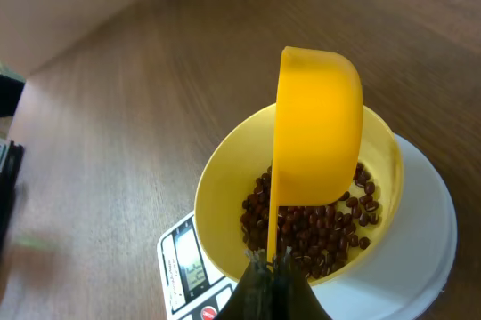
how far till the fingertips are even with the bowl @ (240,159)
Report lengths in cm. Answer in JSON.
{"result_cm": 11.3}
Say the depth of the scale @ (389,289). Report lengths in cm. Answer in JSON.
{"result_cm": 15.3}
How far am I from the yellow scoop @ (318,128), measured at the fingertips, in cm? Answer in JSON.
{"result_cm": 5.2}
